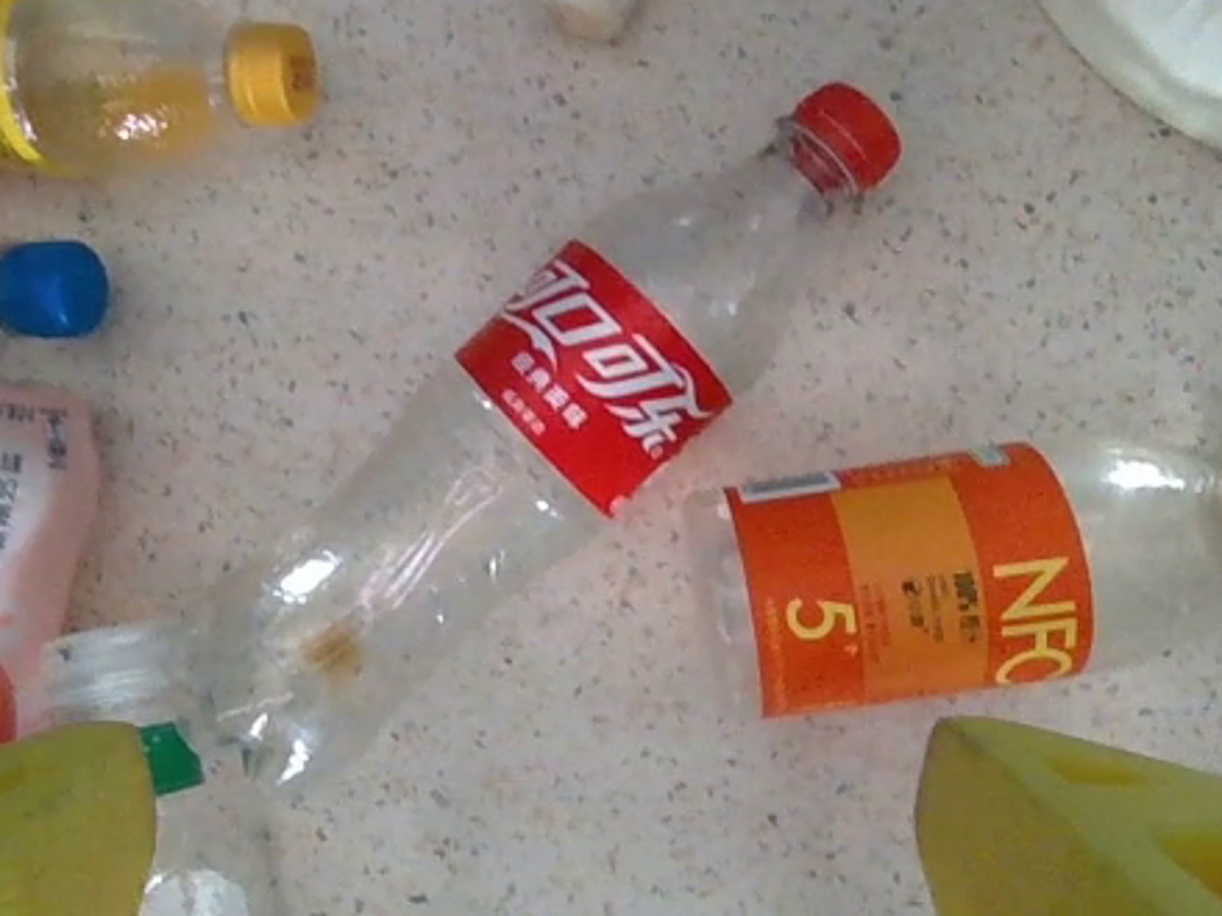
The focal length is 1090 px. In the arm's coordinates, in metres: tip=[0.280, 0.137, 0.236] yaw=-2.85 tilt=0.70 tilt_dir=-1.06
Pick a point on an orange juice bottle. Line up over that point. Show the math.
Orange juice bottle: pixel (82, 73)
Where the gripper would land: (673, 666)
Offset right in the picture ≈ -0.169 m
Offset up in the picture ≈ 0.176 m
Picture right, in the arm's axes = (cos(yaw), sin(yaw)) = (cos(-2.85), sin(-2.85)) = (-0.958, -0.287)
Picture up, in the arm's axes = (-sin(yaw), cos(yaw)) = (0.287, -0.958)
Move = offset right × picture right + offset up × picture up = -0.169 × (-0.958, -0.287) + 0.176 × (0.287, -0.958) = (0.212, -0.120) m
New position = tip + move = (0.280, 0.137) + (0.212, -0.120) = (0.492, 0.017) m
Distance to move = √(0.212² + (-0.120)²) = 0.244 m
Lined up before the move (within 0.02 m)? 0.244 ≥ 0.02, so no
